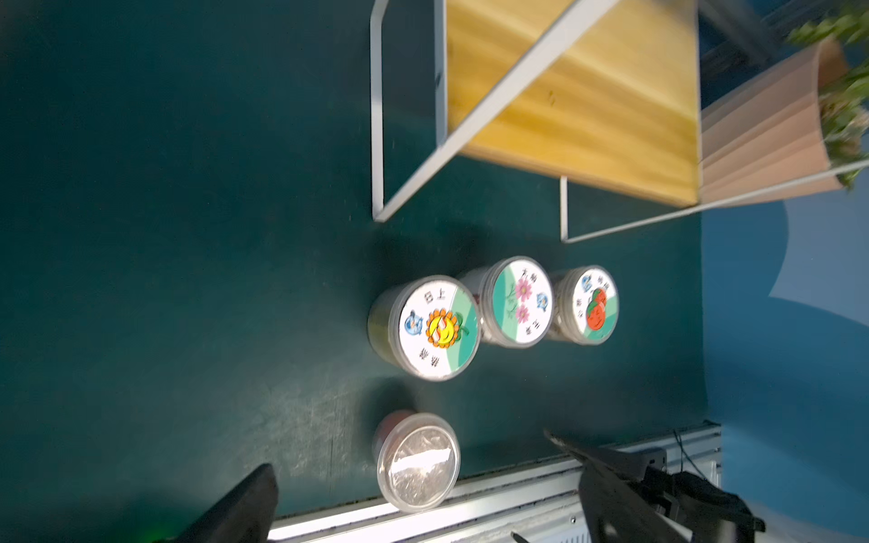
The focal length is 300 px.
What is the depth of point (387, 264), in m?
0.326
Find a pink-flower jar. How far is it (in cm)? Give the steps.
Pixel: (511, 287)
Opposite edges: (497, 262), (529, 346)
Apparent size = sqrt((529 - 497)^2 + (346 - 262)^2) = 90 px
Actual size: about 8.4 cm
Distance = focal length * actual size / apparent size = 300 * 8.4 / 90 = 28.0 cm
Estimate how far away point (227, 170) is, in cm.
26.5
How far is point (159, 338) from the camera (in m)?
0.241
